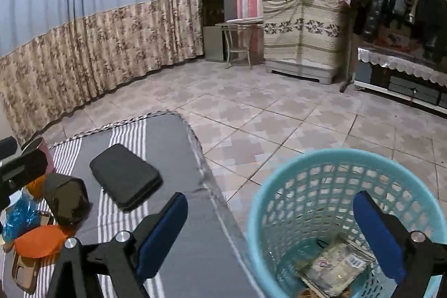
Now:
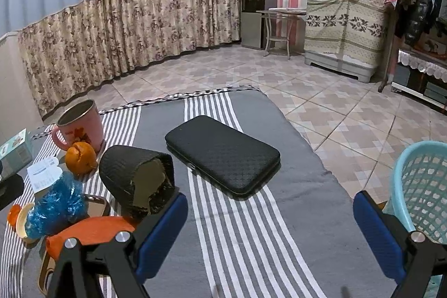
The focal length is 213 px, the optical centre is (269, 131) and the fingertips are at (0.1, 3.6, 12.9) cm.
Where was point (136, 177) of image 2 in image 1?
[57, 196]
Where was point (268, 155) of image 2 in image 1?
[149, 177]
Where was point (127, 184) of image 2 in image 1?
[51, 200]
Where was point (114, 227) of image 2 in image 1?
[53, 232]
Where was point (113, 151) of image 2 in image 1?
[49, 178]
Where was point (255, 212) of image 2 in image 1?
[133, 222]
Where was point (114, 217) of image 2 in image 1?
[54, 226]
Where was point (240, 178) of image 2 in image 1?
[127, 195]
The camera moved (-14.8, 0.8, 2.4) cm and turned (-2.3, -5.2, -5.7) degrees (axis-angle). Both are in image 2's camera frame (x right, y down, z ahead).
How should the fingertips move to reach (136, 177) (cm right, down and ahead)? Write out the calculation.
Same point in image 1: (57, 196)
Lens distortion: too large to triangulate
Depth by eye ≈ 16.3 cm
Right of the camera ≈ -12.1 cm
Down from the camera ≈ 4.2 cm
Offset = (right, down, depth) - fingertips = (-12.1, 4.2, 16.3) - (0.1, 3.6, 12.9) = (-12.2, 0.6, 3.4) cm
Would closing now pinch that exact spot? no
